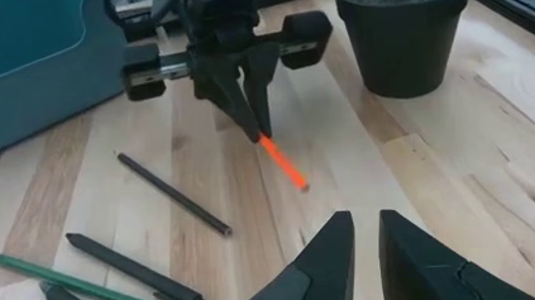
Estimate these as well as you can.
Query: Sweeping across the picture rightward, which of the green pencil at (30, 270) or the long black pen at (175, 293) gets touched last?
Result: the long black pen
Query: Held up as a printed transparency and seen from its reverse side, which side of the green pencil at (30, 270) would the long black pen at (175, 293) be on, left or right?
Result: left
